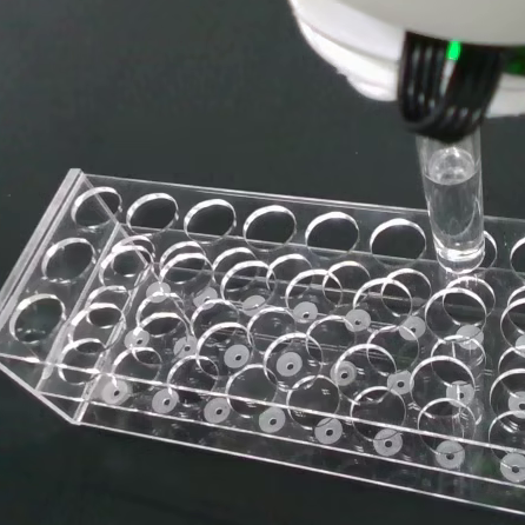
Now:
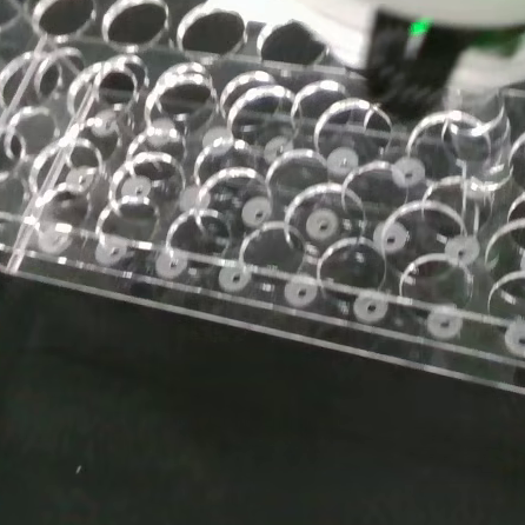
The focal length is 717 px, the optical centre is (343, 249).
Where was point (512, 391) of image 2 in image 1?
[508, 512]
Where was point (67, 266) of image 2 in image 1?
[126, 413]
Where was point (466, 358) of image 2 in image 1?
[469, 485]
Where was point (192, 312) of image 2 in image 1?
[232, 451]
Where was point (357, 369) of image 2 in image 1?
[377, 497]
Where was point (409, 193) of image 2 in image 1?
[419, 346]
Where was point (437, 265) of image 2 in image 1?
[440, 406]
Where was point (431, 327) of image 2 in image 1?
[438, 460]
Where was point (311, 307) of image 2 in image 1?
[336, 445]
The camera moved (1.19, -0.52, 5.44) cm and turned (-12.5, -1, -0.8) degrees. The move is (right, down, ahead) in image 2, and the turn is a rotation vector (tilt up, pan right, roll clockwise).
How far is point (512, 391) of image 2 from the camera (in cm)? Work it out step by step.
Match in image 1: (508, 512)
Lens distortion: small
Corrected for the turn = (508, 512) rotated by (12.5, 1, 0.8) degrees = (510, 348)
Shift in y = 348 - 391 = -43 px
Pixels from centre = 348 - 249 = 99 px
Depth = (focal length * move down - pixels from centre * move ahead) / shift = (717 * (-0.52) - 99 * 5.44) / (-43) = (-372.84 - 538.56) / (-43) = -911.4 / (-43) = 21.2 cm
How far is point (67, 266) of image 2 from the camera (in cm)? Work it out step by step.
Match in image 1: (126, 413)
Lens distortion: small
Corrected for the turn = (126, 413) rotated by (12.5, 1, 0.8) degrees = (144, 251)
Shift in x = 144 - 67 = 77 px
Pixels from centre = 144 - 343 = -199 px
Depth = (focal length * move right - pixels from centre * move ahead) / shift = (717 * 1.19 - (-199) * 5.44) / 77 = (853.23 - (-1082.56)) / 77 = 1935.79 / 77 = 25.1 cm
